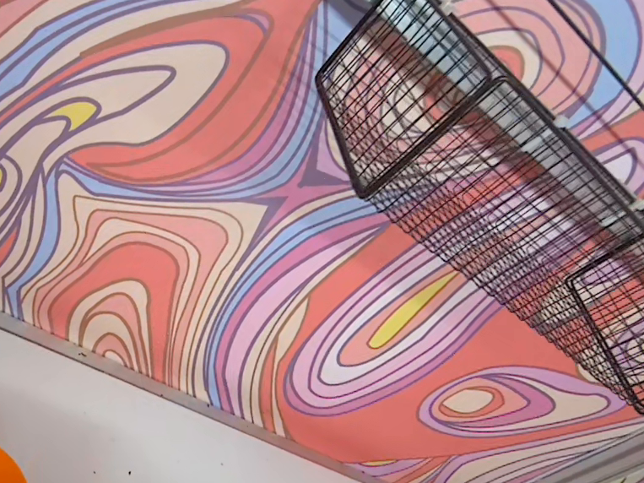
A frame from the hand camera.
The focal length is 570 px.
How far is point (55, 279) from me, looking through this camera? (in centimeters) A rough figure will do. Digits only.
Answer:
56
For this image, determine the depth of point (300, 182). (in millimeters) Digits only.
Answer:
583
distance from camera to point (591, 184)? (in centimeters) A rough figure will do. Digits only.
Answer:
60
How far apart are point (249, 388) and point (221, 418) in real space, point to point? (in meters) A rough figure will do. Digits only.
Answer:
0.05
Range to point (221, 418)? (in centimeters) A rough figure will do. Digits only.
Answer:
73
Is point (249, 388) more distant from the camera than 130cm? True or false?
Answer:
False
